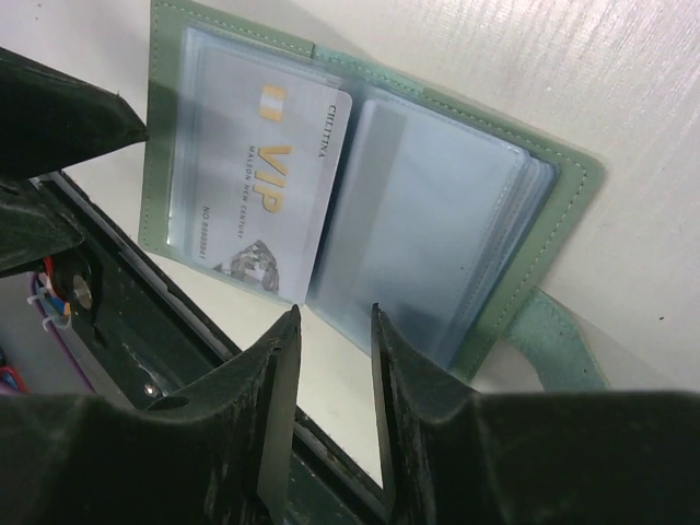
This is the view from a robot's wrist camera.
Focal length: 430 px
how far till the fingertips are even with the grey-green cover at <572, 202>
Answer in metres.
About 0.010 m

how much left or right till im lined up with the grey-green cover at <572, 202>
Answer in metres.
0.068 m right

